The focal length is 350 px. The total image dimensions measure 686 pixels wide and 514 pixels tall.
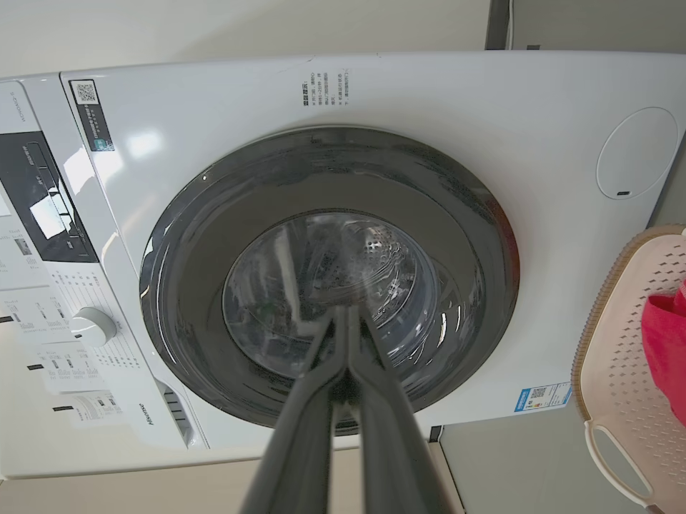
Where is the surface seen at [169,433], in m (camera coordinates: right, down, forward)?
(-0.285, 0.291, 0.570)

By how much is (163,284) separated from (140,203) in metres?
0.091

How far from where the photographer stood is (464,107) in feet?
1.120

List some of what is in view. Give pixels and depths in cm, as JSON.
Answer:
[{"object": "basket", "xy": [615, 335], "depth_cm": 40.0}]

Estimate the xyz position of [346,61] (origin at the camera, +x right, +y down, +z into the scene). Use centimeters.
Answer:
(0.3, -17.7, 31.4)

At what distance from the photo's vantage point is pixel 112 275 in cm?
41.4

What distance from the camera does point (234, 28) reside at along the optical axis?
0.591m

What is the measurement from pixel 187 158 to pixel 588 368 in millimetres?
516

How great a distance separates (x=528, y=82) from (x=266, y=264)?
0.347 metres

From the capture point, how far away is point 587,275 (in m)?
0.462

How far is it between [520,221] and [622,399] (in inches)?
10.05

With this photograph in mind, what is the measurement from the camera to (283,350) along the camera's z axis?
20.68 inches

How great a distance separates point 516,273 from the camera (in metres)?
0.409

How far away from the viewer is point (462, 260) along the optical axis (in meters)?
0.404

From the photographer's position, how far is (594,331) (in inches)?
15.73
